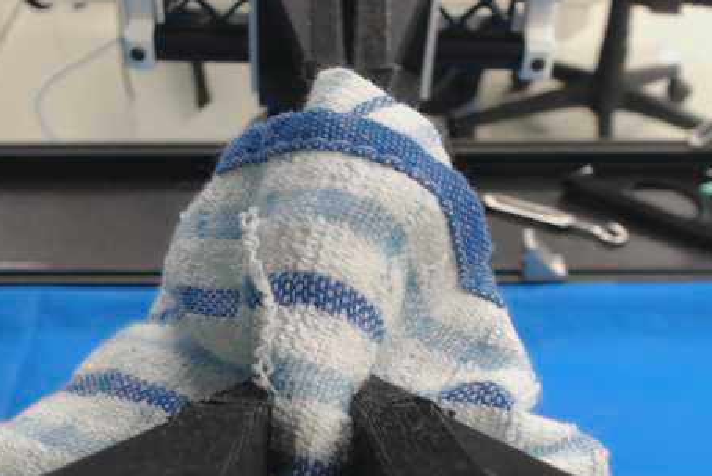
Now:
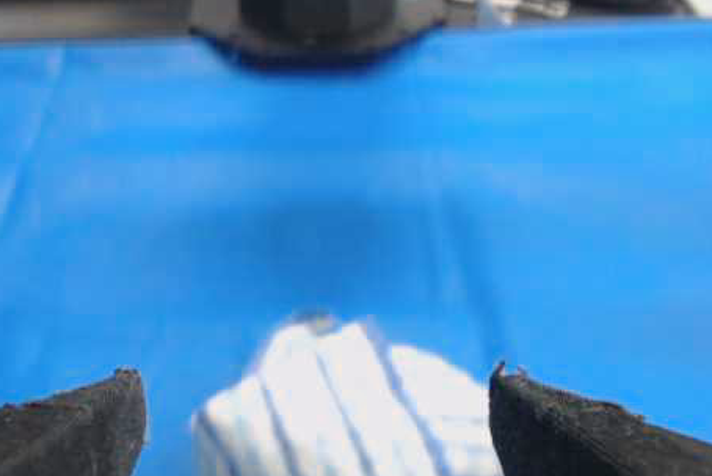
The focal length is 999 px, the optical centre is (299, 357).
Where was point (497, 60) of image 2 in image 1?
[549, 335]
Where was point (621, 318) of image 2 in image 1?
out of view
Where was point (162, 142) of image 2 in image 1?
hidden
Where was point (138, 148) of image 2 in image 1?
hidden
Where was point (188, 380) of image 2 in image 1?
out of view
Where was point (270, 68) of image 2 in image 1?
hidden
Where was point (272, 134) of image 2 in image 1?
hidden
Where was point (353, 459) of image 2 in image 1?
out of view
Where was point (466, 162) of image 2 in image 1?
out of view
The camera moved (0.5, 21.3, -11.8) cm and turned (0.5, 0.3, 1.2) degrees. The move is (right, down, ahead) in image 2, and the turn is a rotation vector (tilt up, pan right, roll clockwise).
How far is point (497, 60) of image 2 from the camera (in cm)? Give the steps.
Same point in image 1: (549, 335)
Lens distortion: small
With the camera's turn undone = (549, 335) rotated by (-0.5, -0.3, -1.2) degrees = (543, 339)
Parallax in y = 339 - 60 = 279 px
Pixels from centre = 339 - 357 = -18 px
Depth = (focal length × move down - pixels from centre × move ahead) / parallax = (999 × 21.3 - (-18) × (-11.8)) / 279 = (21278.7 - 212.4) / 279 = 21066.3 / 279 = 75.5 cm
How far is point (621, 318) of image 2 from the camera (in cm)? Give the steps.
Same point in image 1: out of view, so can't triangulate
Depth by eye ≈ 51.7 cm
